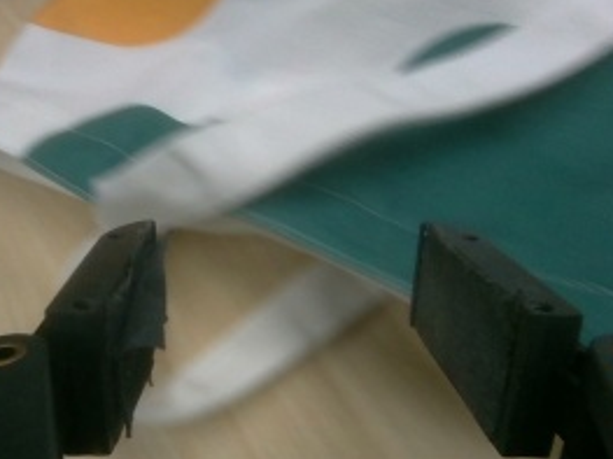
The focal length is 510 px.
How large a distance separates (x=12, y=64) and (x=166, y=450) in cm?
20.5

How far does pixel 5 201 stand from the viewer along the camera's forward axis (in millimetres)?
211

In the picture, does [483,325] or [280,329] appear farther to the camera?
[280,329]

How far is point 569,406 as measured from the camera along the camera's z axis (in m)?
0.08

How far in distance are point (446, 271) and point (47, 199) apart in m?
0.18

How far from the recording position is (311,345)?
18.1cm

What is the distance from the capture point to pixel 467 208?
0.19 m

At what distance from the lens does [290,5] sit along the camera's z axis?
0.799ft

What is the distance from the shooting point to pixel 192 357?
0.18m

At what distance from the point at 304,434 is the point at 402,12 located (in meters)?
0.18

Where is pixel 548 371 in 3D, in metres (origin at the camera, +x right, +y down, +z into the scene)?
(0.033, 0.020, 0.076)

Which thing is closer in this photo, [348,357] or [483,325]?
[483,325]

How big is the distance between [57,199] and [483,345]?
190 mm

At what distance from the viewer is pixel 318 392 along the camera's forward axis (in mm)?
176

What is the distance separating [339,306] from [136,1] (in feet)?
0.64

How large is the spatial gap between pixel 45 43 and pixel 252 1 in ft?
0.36

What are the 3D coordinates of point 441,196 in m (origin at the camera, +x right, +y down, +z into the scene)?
(0.048, -0.012, 0.192)

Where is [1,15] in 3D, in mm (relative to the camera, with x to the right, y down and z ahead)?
(-172, -122, 263)

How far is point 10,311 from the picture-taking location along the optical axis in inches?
7.41

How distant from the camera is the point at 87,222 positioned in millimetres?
206

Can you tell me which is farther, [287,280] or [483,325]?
[287,280]
